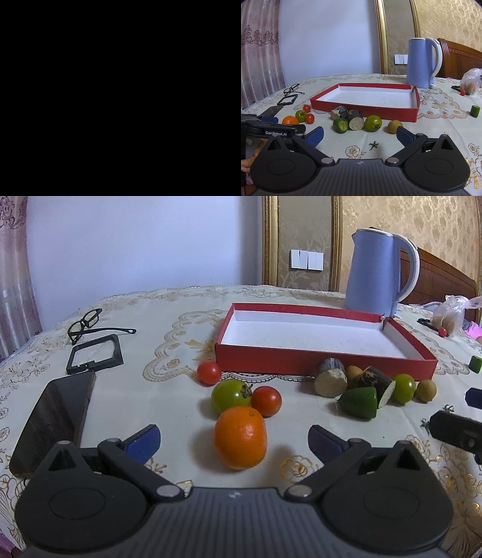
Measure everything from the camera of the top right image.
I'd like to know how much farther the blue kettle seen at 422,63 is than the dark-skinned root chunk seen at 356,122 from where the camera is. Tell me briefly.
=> About 19.9 cm further away.
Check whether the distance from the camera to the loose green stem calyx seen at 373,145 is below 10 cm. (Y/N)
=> N
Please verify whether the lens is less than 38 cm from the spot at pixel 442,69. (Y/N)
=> N
